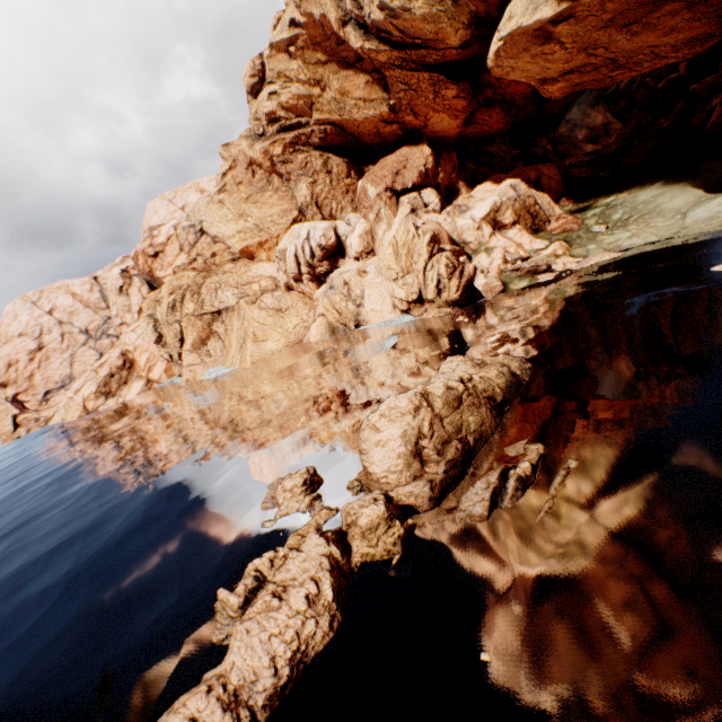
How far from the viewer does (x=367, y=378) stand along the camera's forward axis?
903 inches

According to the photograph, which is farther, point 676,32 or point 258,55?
point 258,55

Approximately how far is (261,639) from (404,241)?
28448mm

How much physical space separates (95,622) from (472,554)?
38.5 ft

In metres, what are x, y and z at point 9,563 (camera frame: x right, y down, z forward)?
(-17.08, 9.84, 17.55)

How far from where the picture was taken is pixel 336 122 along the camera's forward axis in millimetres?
41688

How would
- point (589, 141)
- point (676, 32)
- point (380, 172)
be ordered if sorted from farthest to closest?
point (589, 141) → point (380, 172) → point (676, 32)

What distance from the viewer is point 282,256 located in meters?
48.1

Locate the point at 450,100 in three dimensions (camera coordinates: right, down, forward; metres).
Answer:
(8.56, -24.81, 34.44)

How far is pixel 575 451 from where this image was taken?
33.2 ft

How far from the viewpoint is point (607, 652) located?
5738 millimetres

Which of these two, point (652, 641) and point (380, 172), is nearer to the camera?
point (652, 641)

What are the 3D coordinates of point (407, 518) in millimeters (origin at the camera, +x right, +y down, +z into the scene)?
(1306, 4390, 10070)

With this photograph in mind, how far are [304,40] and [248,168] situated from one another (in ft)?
60.1

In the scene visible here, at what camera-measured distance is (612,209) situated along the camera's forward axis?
33.7m

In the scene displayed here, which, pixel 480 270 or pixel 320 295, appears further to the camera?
pixel 320 295

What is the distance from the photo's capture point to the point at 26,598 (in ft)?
45.8

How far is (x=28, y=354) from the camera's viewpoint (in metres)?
78.8

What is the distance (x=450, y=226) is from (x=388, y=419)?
30.4 meters

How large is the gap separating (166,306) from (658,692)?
6019 cm

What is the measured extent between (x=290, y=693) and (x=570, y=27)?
1484 inches

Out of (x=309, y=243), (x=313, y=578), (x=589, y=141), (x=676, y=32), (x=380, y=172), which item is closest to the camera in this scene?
(x=313, y=578)

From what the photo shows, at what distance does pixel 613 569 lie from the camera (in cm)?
688
